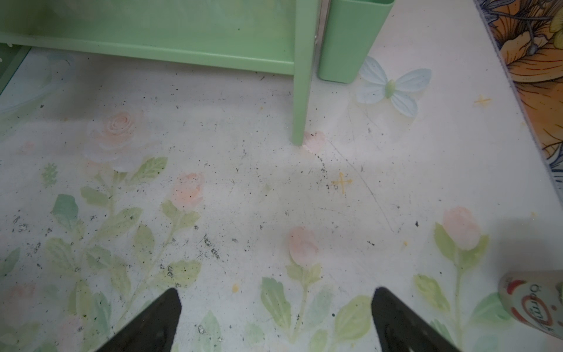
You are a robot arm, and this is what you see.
What's the camera's distance to the green cup at x=353, y=40? No need to be exact.
0.22 m
Is it a move to the right to line the TCP up with the green cup at x=353, y=40?
yes
To point my fingers straight at the green cup at x=353, y=40, up or down in my image?
up
